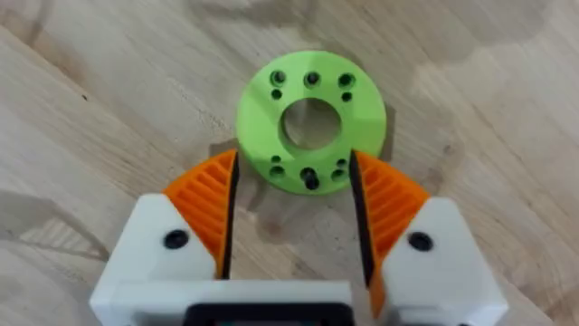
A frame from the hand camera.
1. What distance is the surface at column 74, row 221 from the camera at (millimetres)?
248
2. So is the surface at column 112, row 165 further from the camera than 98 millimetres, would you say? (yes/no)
yes
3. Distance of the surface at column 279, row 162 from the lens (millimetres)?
205
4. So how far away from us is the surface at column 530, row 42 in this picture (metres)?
0.192
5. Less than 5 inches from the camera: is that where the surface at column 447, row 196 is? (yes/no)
no
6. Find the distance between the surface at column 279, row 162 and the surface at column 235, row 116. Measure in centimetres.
4.3
